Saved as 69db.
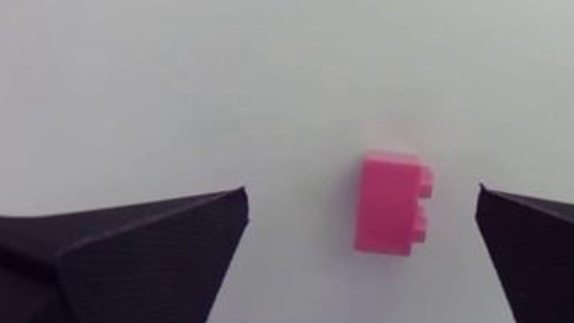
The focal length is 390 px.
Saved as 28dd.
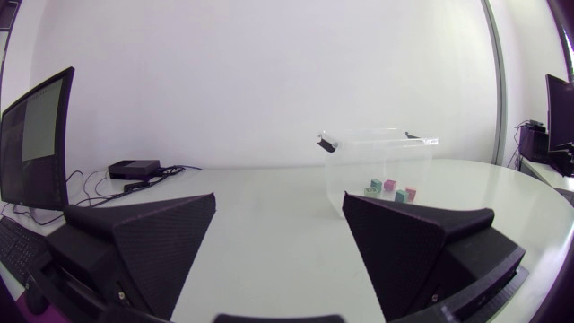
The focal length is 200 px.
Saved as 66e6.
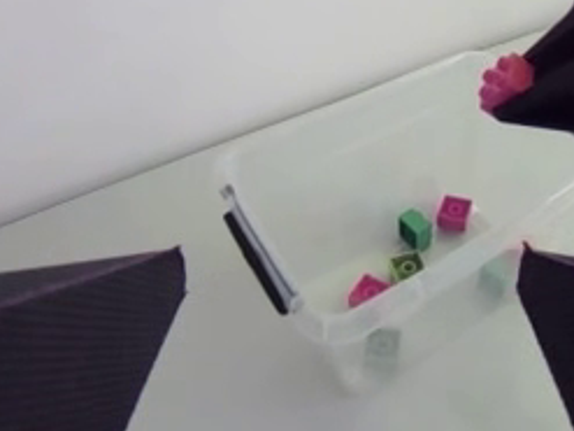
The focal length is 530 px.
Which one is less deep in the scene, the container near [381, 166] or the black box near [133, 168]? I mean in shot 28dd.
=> the container
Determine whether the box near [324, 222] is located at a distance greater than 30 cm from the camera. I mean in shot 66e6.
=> yes
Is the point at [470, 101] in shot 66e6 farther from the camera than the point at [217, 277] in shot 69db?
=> yes
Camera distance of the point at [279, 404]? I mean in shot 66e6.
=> 45.4 cm
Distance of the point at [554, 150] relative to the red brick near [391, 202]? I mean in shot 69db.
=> 7.6 cm
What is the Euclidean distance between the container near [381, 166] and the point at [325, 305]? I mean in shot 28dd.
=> 29.2 cm
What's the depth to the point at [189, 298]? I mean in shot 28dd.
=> 20.9 cm
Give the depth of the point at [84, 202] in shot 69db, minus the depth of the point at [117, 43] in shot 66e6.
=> -37.4 cm
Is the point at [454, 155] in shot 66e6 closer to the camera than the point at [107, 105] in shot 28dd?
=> yes
